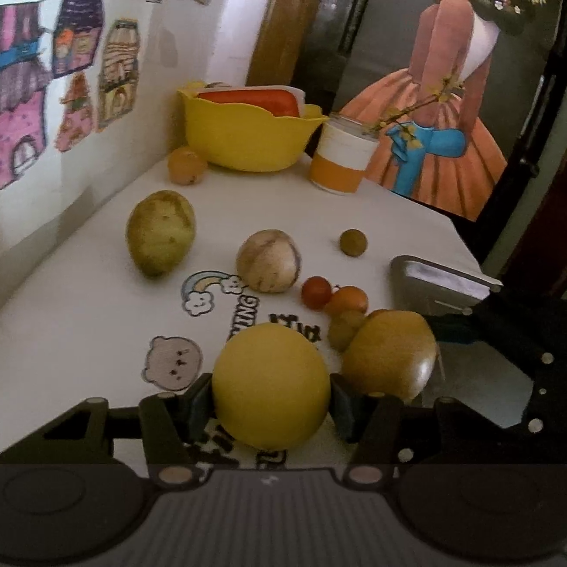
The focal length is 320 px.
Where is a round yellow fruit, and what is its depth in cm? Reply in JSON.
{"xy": [271, 386], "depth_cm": 12.5}
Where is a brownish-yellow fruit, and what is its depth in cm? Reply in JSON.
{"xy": [390, 357], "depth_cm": 16.2}
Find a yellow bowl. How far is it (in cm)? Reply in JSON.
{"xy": [240, 136], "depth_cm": 34.8}
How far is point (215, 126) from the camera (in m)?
0.342
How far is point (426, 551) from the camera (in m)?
0.035
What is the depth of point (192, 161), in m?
0.333
